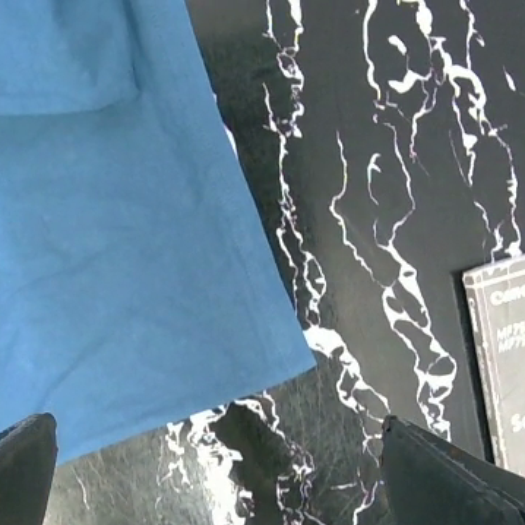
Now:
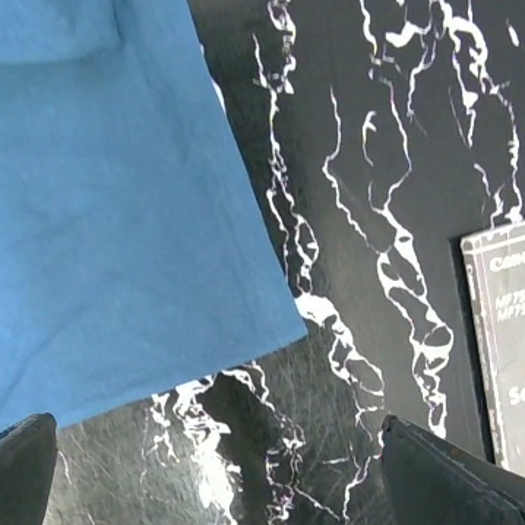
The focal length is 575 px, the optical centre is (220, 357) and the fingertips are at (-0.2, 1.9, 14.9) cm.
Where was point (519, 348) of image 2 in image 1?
[520, 378]
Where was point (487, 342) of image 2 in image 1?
[489, 372]
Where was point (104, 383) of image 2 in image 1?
[122, 413]
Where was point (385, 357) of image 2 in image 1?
[391, 386]
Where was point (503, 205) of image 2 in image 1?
[503, 241]
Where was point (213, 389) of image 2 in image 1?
[225, 418]
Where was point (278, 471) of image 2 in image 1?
[288, 496]
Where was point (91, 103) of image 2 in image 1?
[110, 149]
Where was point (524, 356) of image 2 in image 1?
out of view
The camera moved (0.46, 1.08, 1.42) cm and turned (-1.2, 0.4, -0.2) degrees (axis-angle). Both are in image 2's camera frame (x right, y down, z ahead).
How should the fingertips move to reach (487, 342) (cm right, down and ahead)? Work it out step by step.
Match in image 1: (489, 372)
Lens distortion: small
Corrected for the turn = (489, 372) rotated by (1.2, -0.4, 0.2) degrees = (484, 361)
Shift in y = 361 - 342 = 19 px
Pixels from centre = 361 - 357 = 4 px
Depth = (focal length * move down - pixels from centre * move ahead) / shift = (575 * 1.08 - 4 * 1.42) / 19 = (621 - 5.68) / 19 = 615.32 / 19 = 32.4 cm
Right of the camera ≈ 15.2 cm
Down from the camera ≈ -0.8 cm
From the fingertips = (right, down, depth) - fingertips = (15.2, -0.8, 32.4) - (-0.2, 1.9, 14.9) = (15.4, -2.7, 17.5) cm
If I closed now, would that point be between the fingertips? no
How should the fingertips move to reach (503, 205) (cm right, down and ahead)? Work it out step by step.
Match in image 1: (503, 241)
Lens distortion: small
Corrected for the turn = (503, 241) rotated by (1.2, -0.4, 0.2) degrees = (500, 230)
Shift in y = 230 - 205 = 25 px
Pixels from centre = 230 - 357 = -127 px
Depth = (focal length * move down - pixels from centre * move ahead) / shift = (575 * 1.08 - (-127) * 1.42) / 25 = (621 - (-180.34)) / 25 = 801.34 / 25 = 32.1 cm
Right of the camera ≈ 15.9 cm
Down from the camera ≈ -8.5 cm
From the fingertips = (right, down, depth) - fingertips = (15.9, -8.5, 32.1) - (-0.2, 1.9, 14.9) = (16.1, -10.4, 17.2) cm
If I closed now, would that point be between the fingertips? no
